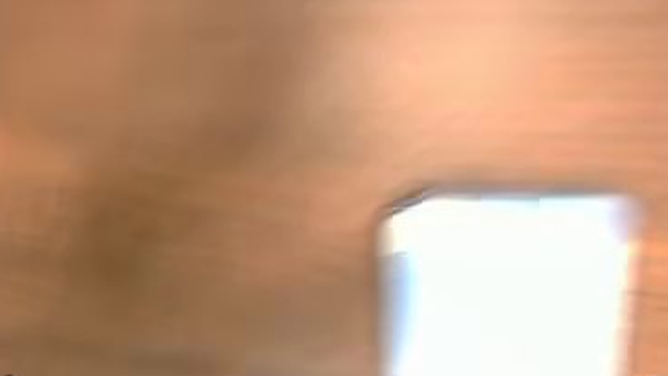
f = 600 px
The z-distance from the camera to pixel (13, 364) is 21.1 cm.
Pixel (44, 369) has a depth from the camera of 21.1 cm.
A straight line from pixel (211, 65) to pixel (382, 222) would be 7.7 cm long.
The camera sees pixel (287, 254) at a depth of 20.6 cm.
